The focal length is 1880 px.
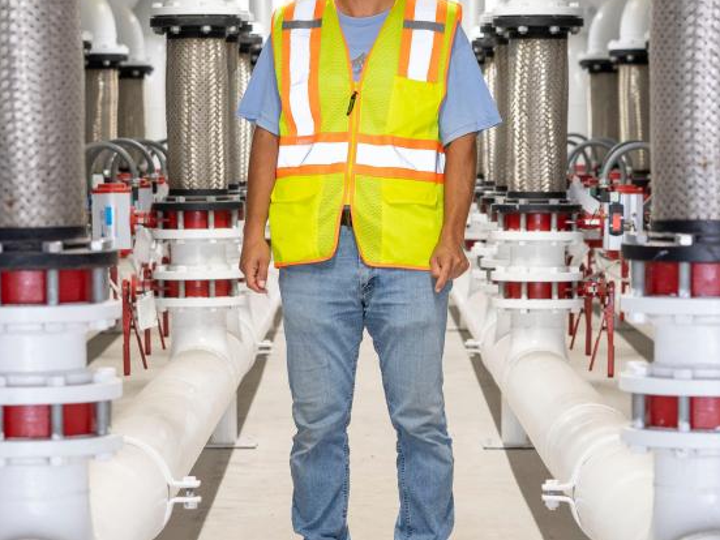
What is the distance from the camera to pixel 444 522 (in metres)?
4.26

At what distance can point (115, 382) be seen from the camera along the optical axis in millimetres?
3303

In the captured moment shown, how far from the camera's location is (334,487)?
423 centimetres

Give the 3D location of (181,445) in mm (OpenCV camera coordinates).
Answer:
(-457, 450, 4817)

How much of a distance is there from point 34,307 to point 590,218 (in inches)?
200

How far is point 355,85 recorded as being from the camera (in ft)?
13.3

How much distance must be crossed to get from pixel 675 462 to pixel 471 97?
44.7 inches

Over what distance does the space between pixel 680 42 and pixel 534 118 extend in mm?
4333

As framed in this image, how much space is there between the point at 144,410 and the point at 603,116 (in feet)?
28.4

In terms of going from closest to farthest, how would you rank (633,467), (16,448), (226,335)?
(16,448)
(633,467)
(226,335)

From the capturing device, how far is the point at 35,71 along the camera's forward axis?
318 cm

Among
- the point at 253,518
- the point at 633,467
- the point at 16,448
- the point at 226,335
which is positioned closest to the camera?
the point at 16,448

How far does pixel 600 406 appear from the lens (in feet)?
16.4

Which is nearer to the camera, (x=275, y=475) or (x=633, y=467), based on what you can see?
(x=633, y=467)

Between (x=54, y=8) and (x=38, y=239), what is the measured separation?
40 cm

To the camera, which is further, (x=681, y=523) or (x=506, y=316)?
(x=506, y=316)

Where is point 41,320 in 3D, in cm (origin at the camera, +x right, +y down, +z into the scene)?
(-54, 8, 315)

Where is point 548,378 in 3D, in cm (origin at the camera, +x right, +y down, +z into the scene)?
(58, 34, 584)

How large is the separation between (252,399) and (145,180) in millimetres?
1862

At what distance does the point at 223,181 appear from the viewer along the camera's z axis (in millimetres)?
7581

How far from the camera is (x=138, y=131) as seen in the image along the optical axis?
14037 mm

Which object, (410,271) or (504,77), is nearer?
(410,271)

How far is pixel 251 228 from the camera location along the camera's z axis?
13.5ft
